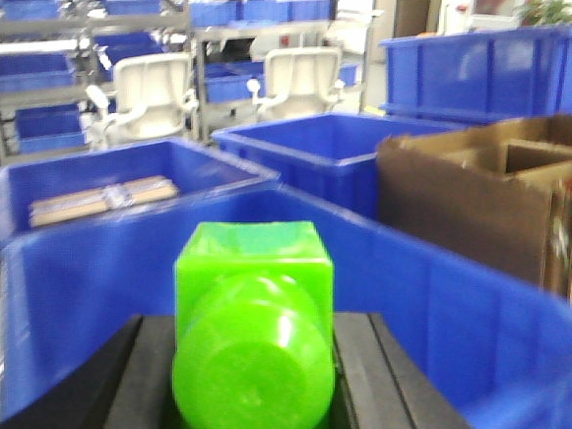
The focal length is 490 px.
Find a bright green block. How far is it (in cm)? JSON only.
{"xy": [253, 289], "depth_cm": 8.8}
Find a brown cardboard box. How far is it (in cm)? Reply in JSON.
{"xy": [479, 200], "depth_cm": 51.5}
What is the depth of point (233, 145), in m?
0.957
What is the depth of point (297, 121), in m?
1.111
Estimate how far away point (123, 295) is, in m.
0.556
